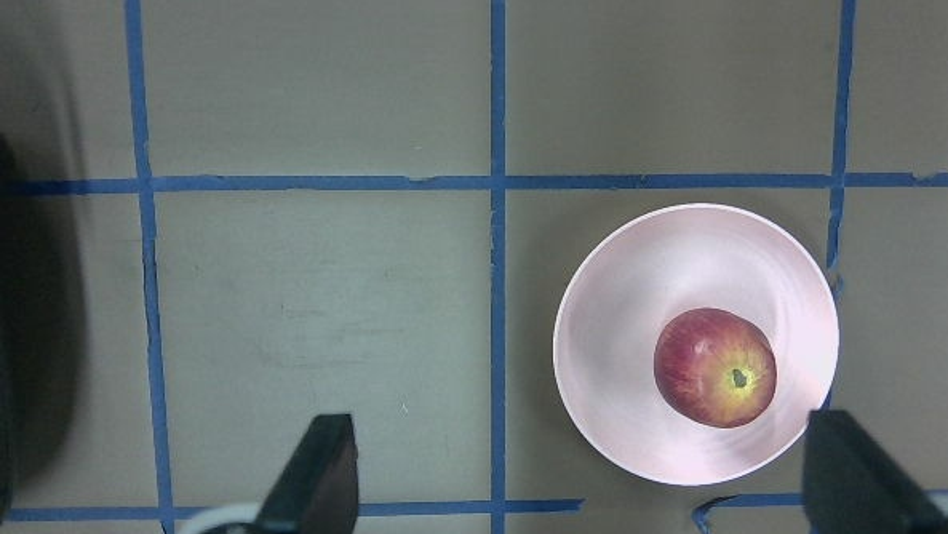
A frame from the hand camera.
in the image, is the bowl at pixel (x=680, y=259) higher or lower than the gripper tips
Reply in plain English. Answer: In the image, the bowl at pixel (x=680, y=259) appears higher than the gripper tips.
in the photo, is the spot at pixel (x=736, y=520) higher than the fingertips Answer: No.
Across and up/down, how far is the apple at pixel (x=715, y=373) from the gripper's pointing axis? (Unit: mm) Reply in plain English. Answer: The alignment correction needed for the apple at pixel (x=715, y=373) in gripper coordinates is 100 mm to the right and 100 mm down.
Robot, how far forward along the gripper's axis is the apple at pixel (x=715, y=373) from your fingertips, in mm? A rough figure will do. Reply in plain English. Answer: The axial distance from the jaws to the apple at pixel (x=715, y=373) is 294 mm.
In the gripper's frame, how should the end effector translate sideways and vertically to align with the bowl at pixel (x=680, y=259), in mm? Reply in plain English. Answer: The alignment correction needed for the bowl at pixel (x=680, y=259) in the gripper's own frame is 89 mm to the right and 43 mm down.
